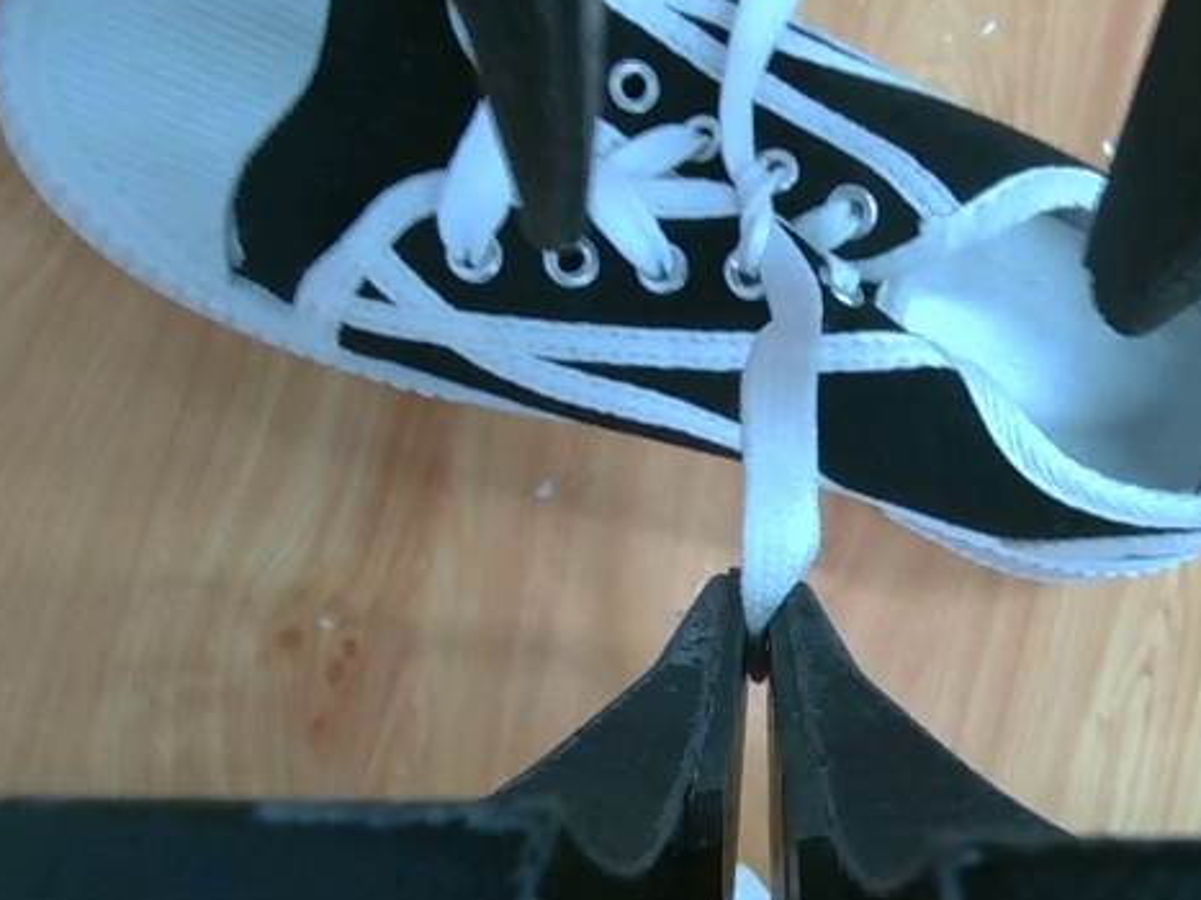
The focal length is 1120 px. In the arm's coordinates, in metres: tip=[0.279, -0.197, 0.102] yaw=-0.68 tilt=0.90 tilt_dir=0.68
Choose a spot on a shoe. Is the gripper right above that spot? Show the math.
Shoe: pixel (250, 132)
Spot straight below the gripper: (644, 550)
Gap right in the image ≈ -0.071 m
Gap up in the image ≈ 0.072 m
Image right, in the arm's axes = (cos(yaw), sin(yaw)) = (cos(-0.68), sin(-0.68)) = (0.778, -0.629)
Image up, in the arm's axes = (-sin(yaw), cos(yaw)) = (0.629, 0.778)
Move = gap right × image right + gap up × image up = -0.071 × (0.778, -0.629) + 0.072 × (0.629, 0.778) = (-0.010, 0.101) m
New position = tip + move = (0.279, -0.197) + (-0.010, 0.101) = (0.269, -0.096) m
Distance to move = √((-0.010)² + 0.101²) = 0.101 m
Lined up (within 0.02 m)? 0.101 ≥ 0.02, so no
